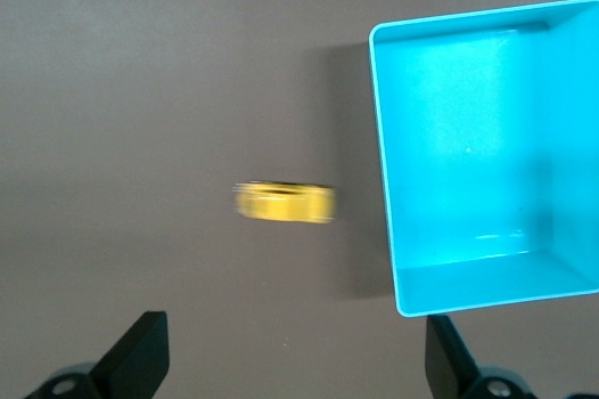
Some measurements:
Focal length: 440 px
With respect to the fingers, the yellow beetle car at (268, 201) is located on the left.
In the pointing direction, the distance still to close between the jaws and the yellow beetle car at (268, 201) is 39.6 centimeters.
